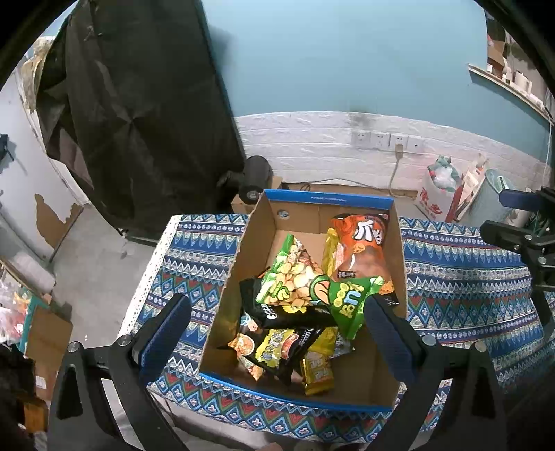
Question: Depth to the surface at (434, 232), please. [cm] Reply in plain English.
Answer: Close to 36.1 cm.

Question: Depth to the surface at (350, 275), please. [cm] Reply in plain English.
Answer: Close to 25.4 cm.

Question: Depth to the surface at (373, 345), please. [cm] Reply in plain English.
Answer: Close to 27.5 cm.

